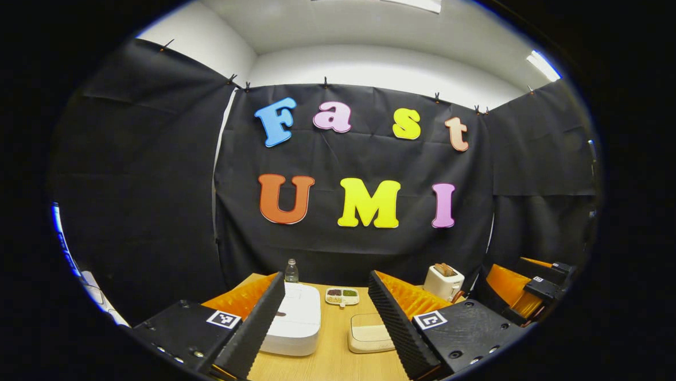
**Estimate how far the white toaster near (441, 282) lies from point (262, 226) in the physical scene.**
0.915 m

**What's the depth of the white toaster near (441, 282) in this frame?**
0.576 m

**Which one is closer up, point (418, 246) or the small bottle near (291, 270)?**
the small bottle near (291, 270)

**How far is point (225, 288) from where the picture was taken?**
0.850 m

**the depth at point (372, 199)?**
0.936 m

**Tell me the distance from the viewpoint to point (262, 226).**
0.895 m

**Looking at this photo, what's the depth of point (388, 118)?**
0.945 m

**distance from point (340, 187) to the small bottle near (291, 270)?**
0.519 m

